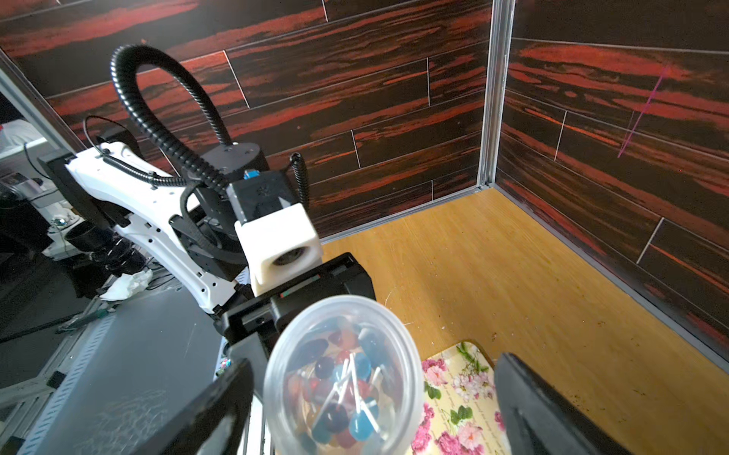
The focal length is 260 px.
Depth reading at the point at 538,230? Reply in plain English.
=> I'd estimate 65.5 cm.
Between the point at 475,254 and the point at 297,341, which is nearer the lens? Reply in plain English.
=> The point at 297,341, it seems.
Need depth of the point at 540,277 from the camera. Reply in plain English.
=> Around 55.6 cm.
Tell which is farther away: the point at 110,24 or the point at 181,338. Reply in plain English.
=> The point at 181,338 is further.
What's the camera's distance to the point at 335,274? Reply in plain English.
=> Roughly 19.8 cm from the viewpoint.
